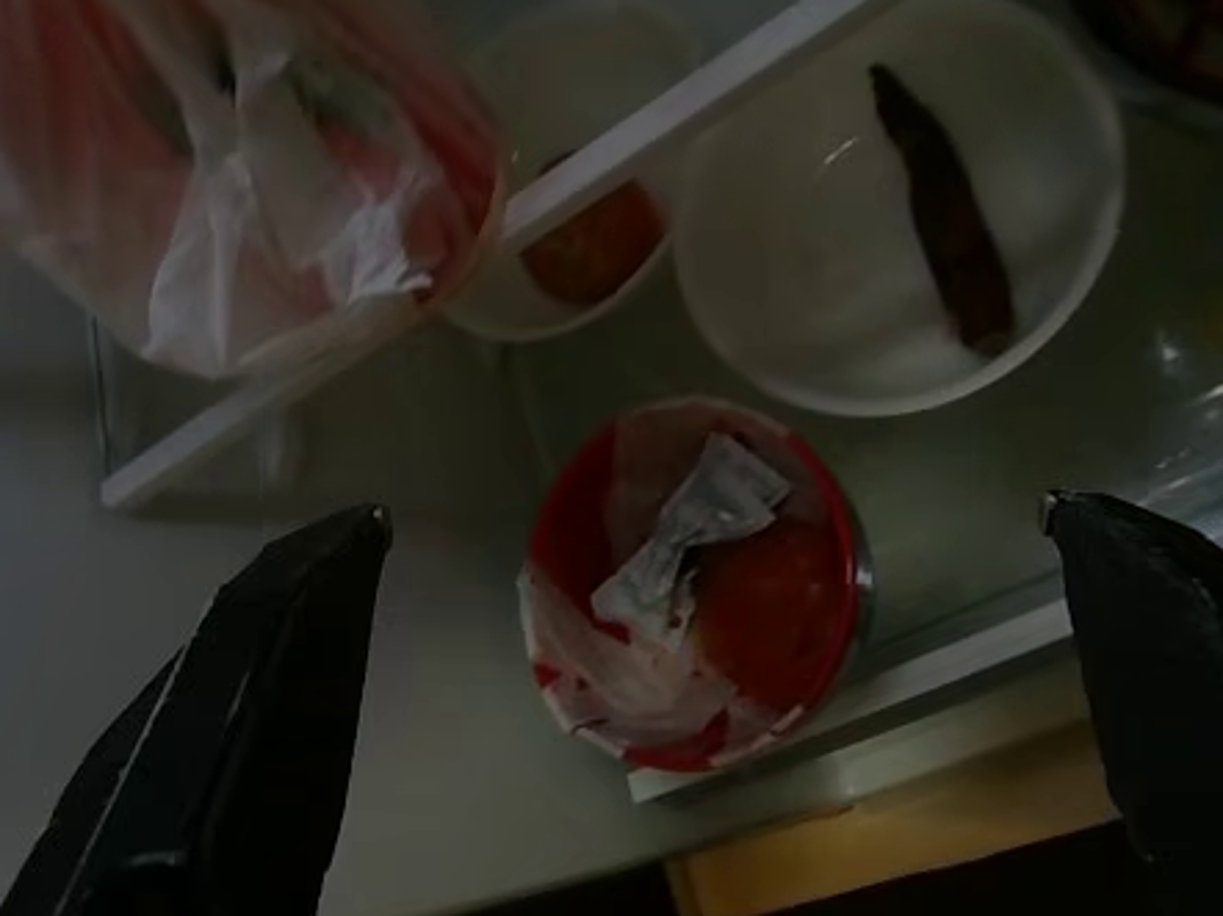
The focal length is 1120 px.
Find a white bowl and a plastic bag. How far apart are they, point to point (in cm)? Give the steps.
White bowl: pixel (895, 211), depth ~ 42.0 cm
Plastic bag: pixel (123, 56), depth ~ 20.6 cm
Offset across the image ~ 19.5 cm
Depth offset = 42.0 - 20.6 = 21.4 cm
Distance = sqrt(offset across the image**2 + depth offset**2) = sqrt(19.5**2 + 21.4**2) = 29.0 cm
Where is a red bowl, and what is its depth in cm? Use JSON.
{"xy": [701, 579], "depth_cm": 40.7}
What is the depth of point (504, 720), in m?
0.405
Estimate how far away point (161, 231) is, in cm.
22.2
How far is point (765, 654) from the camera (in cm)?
38.1
